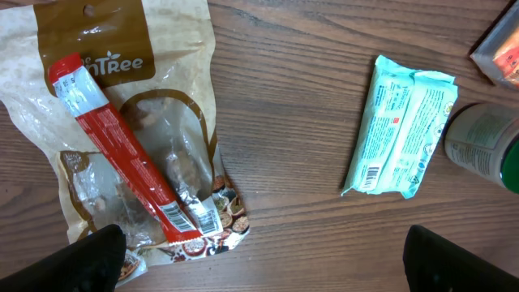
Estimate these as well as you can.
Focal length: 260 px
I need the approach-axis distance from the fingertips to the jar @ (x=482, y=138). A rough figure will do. Close to 139 mm.
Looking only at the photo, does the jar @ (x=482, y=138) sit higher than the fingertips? Yes.
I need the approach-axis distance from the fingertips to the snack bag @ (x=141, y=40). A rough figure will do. Close to 122 mm.
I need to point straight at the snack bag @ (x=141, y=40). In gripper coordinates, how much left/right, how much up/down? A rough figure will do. Shift 81 mm left and 59 mm up.
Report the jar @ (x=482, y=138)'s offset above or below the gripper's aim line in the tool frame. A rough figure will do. You'd move 22 mm down.
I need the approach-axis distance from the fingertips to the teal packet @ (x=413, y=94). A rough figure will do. Close to 144 mm.
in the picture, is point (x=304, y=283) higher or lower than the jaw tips Point (x=304, y=283) is lower in the picture.
